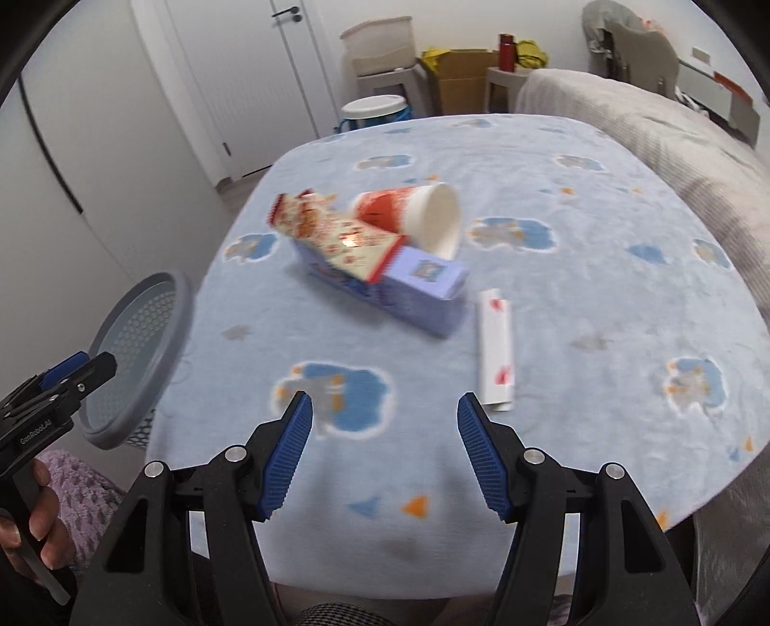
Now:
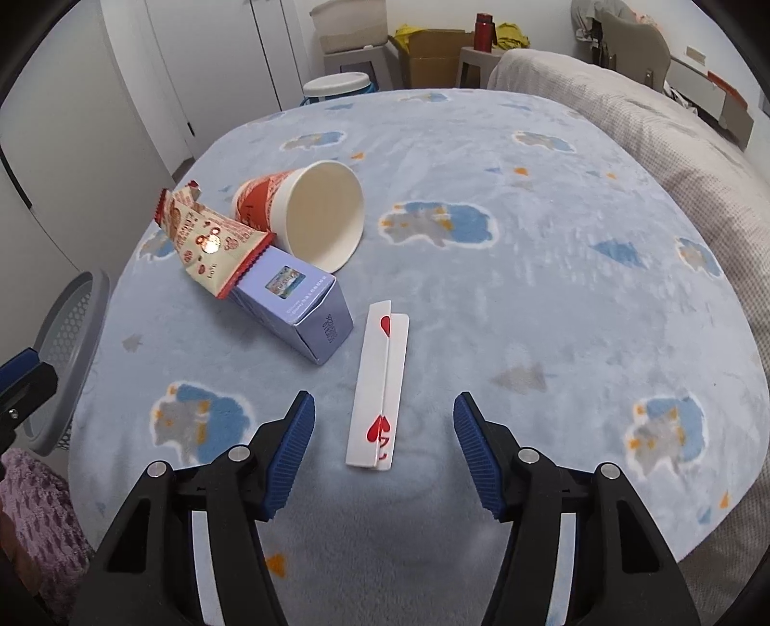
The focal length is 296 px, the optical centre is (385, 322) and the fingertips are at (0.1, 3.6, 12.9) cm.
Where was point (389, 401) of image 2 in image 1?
[506, 358]
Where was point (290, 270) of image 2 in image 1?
[428, 263]
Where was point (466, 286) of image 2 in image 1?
[543, 280]
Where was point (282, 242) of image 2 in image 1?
[416, 241]
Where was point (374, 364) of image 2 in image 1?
[493, 332]
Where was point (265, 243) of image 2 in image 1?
[401, 243]
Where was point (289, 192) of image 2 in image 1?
[422, 203]
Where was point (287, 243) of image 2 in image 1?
[422, 242]
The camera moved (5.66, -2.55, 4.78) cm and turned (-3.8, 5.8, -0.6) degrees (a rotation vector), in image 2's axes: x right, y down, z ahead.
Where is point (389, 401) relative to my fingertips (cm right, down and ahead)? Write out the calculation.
Match in image 1: (506, 358)
Lens distortion: too large to triangulate
Depth ≈ 13.6 cm
Right of the camera = (x - centre x) · depth / focal length = (389 - 385) · 13.6 / 296 = 0.2 cm
Down from the camera = (y - centre y) · depth / focal length = (401 - 322) · 13.6 / 296 = 3.6 cm
Offset = (right, down, depth) - fingertips = (0.2, 3.6, 13.6) - (0.1, 3.6, 12.9) = (0.1, 0.0, 0.7) cm
Between the fingers? maybe
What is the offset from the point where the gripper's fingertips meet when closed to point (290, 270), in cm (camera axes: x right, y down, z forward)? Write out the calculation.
Match in image 1: (428, 263)
Lens distortion: small
With the camera's turn undone = (428, 263) rotated by (3.8, -5.8, 0.6) degrees = (399, 243)
Shift in x = 399 - 290 = 109 px
Pixels from centre = 399 - 385 = 14 px
Depth = (focal length · move right - pixels from centre · move ahead) / shift = (296 · 5.66 - 14 · 4.78) / 109 = (1675.36 - 66.92) / 109 = 1608.44 / 109 = 14.8 cm
Right of the camera ≈ -5.0 cm
Down from the camera ≈ -2.7 cm
Offset = (right, down, depth) - fingertips = (-5.0, -2.7, 14.8) - (0.1, 3.6, 12.9) = (-5.1, -6.3, 1.9) cm
Between the fingers? no
